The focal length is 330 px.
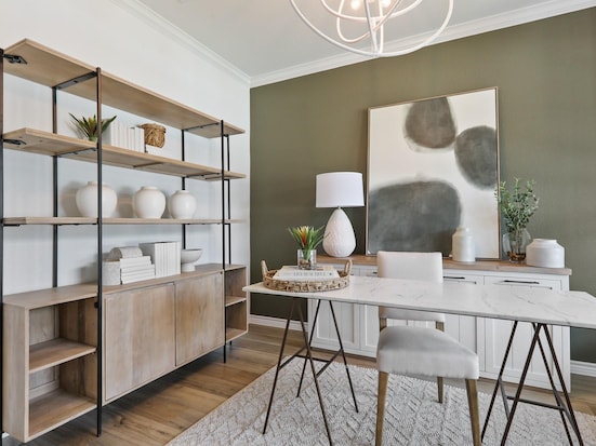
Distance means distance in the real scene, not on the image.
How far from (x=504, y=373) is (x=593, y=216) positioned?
4.35ft

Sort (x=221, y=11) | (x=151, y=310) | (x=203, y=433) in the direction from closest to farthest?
(x=203, y=433), (x=151, y=310), (x=221, y=11)

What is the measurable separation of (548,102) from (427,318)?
197cm

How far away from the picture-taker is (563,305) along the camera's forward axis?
4.20 feet

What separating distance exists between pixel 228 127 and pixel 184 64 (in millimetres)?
721

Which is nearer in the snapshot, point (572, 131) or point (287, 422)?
point (287, 422)

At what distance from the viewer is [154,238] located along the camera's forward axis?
2.67m

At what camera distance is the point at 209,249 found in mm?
3216

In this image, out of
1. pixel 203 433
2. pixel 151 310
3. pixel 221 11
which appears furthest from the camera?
pixel 221 11

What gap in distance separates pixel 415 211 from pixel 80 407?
267 centimetres

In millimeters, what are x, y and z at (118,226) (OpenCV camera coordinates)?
(-1292, 24, 2418)

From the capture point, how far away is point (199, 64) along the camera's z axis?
3.13 meters

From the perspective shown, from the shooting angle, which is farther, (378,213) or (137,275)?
(378,213)

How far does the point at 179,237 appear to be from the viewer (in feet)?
9.45

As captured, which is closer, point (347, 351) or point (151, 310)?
point (151, 310)

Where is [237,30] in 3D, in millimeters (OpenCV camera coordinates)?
(-520, -1666, 2859)

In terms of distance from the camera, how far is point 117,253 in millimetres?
2163

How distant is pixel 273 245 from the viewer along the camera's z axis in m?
3.63

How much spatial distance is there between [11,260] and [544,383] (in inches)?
132

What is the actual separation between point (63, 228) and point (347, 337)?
222cm

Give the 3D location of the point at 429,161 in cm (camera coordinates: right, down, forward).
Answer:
(116, -54, 282)

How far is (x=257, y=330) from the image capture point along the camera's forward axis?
3478 millimetres

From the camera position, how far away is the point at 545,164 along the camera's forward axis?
2473mm
